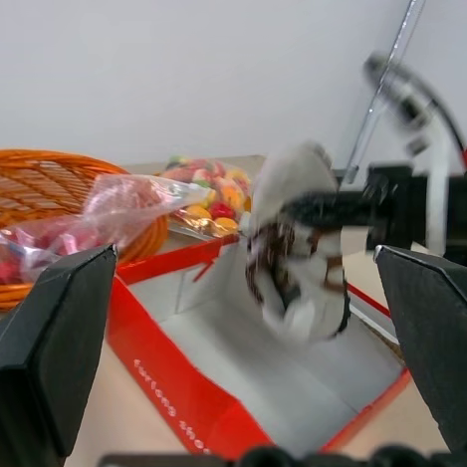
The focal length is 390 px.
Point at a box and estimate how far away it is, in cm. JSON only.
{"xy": [178, 293], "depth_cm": 36.7}
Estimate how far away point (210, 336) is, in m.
0.369
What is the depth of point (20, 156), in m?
0.446
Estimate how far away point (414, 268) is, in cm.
8.6
